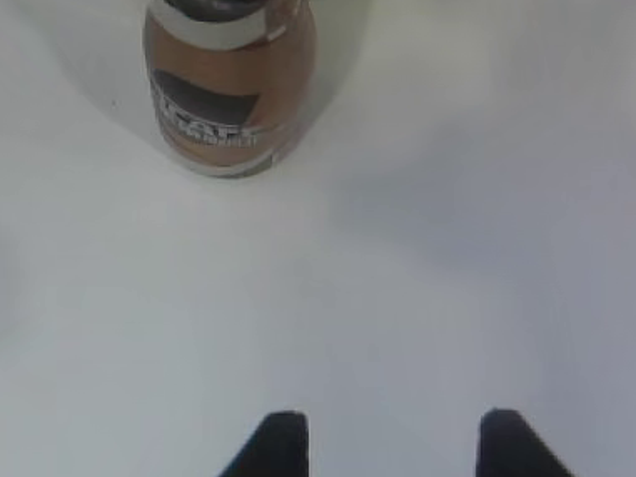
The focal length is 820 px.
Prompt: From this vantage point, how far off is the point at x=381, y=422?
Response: 33.3 cm

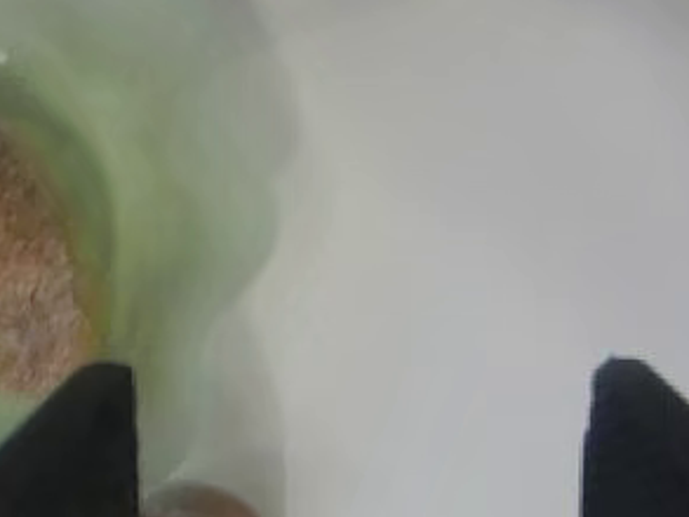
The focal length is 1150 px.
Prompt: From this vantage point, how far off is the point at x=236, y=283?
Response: 39.6 cm

